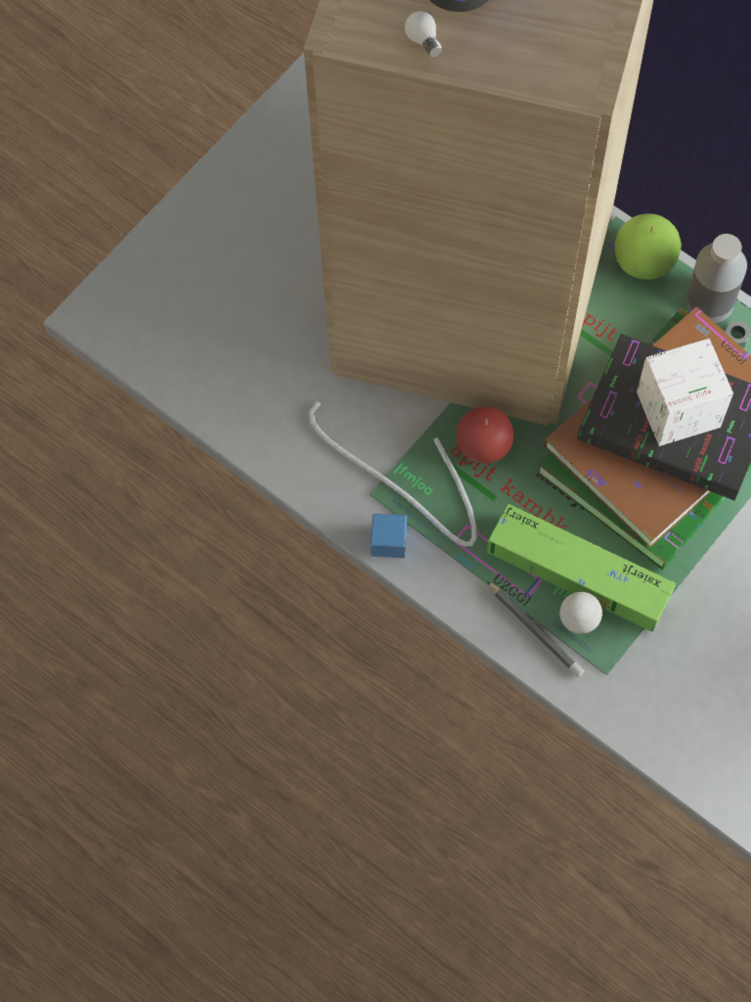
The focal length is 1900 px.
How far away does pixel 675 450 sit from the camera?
1953 millimetres

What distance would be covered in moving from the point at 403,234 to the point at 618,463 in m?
0.385

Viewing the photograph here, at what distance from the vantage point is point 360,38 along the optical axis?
1523 millimetres

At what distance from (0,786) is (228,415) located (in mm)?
1052

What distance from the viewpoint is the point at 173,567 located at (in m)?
2.997

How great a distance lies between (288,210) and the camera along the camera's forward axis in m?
2.147

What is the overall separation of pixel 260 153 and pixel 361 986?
1.249m

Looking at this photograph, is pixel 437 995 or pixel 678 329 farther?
pixel 437 995

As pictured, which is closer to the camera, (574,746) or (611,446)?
(611,446)

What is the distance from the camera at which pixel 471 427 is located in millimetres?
1984

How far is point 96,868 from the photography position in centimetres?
282.2

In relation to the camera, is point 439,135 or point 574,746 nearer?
point 439,135

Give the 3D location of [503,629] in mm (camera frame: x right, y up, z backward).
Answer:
(132, -133, -1958)

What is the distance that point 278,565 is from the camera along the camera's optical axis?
299.6 centimetres

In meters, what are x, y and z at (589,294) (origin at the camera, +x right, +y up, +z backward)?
(0.232, 0.224, -2.057)

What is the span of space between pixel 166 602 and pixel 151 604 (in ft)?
0.081

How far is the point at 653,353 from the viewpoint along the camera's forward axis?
1995mm
